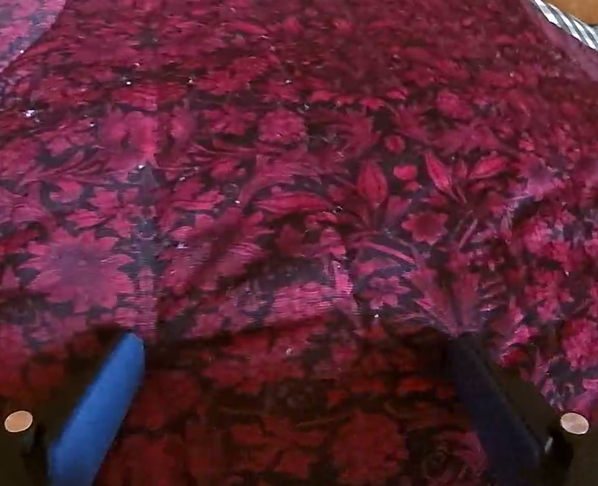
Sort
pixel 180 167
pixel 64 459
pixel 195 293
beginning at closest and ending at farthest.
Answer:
pixel 64 459 → pixel 195 293 → pixel 180 167

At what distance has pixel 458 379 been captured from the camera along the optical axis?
0.097 meters

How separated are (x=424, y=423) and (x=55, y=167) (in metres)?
0.136

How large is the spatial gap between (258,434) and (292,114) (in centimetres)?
11.4

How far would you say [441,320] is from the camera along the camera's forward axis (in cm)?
11.4

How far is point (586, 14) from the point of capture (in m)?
0.496

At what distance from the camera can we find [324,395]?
98mm

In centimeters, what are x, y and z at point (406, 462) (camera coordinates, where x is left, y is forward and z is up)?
(-2.6, 8.9, -5.4)

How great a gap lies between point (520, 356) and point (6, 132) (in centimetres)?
19.5

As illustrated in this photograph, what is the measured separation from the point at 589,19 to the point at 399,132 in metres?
0.671

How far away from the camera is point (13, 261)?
100 millimetres

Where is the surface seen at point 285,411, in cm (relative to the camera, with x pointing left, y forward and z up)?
(0.3, 9.4, -4.1)

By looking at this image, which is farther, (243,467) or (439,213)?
(439,213)

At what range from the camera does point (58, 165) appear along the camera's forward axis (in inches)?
4.77

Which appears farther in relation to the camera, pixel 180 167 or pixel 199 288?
pixel 180 167

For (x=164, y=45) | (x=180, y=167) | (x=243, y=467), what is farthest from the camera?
(x=164, y=45)

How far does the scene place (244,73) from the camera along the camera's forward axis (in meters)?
0.164

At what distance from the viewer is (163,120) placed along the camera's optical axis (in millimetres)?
141

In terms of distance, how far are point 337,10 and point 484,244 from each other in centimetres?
16.3

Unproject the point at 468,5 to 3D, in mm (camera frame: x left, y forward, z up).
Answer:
(-131, 261, 182)

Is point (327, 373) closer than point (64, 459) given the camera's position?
No

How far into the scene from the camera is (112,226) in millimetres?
114

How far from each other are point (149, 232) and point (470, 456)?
0.349 ft
